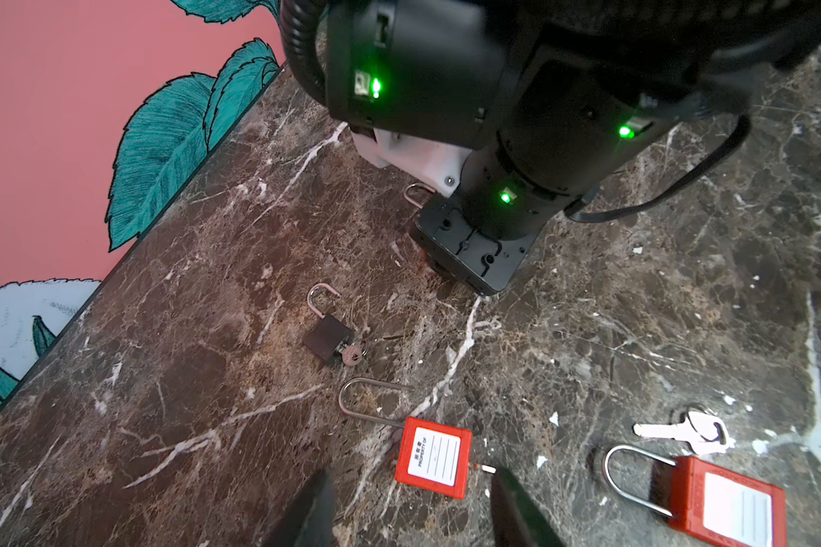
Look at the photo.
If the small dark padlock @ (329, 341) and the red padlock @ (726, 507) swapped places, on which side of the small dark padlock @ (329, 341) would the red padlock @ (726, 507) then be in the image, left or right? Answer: Left
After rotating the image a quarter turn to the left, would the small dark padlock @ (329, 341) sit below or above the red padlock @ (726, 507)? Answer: Below
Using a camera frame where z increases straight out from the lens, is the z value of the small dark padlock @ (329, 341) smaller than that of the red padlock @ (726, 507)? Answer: No
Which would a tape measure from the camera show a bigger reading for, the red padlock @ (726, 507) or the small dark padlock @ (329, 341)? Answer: The small dark padlock
